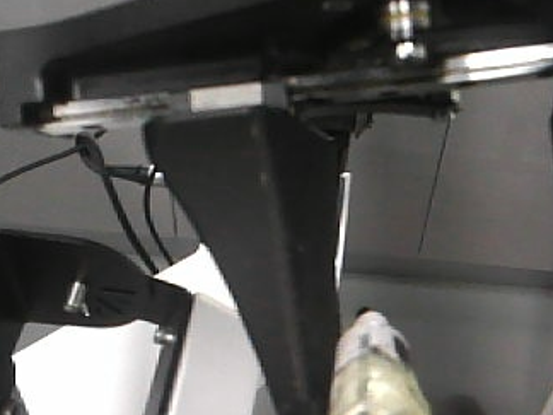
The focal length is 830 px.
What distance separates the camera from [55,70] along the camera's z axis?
0.527 ft

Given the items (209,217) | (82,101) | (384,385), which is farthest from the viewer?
(82,101)

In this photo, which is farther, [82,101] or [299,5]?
[82,101]

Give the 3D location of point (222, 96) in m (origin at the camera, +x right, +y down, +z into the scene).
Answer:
(-0.009, -0.018, 0.141)

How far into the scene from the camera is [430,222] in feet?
4.28

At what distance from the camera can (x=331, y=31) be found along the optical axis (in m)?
0.15

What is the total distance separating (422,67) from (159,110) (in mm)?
47

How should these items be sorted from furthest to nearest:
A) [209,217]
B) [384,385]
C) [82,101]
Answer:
1. [82,101]
2. [209,217]
3. [384,385]

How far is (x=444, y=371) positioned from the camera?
52.47 inches

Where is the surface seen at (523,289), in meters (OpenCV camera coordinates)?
(0.436, 0.145, 1.439)

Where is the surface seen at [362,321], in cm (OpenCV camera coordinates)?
(1.5, 2.0, 14.2)

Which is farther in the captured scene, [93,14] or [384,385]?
[93,14]

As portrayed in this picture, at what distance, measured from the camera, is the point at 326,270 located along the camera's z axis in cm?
16.0

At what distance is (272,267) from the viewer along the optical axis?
137mm

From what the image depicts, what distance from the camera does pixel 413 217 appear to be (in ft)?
4.28

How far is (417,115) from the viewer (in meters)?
0.18

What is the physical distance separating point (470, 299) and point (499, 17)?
1331 mm

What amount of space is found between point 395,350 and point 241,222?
32mm

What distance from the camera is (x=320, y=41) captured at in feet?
0.49

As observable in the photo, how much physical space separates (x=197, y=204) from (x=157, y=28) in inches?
1.25

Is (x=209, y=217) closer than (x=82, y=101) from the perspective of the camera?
Yes

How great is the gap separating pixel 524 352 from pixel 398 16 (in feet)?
4.29
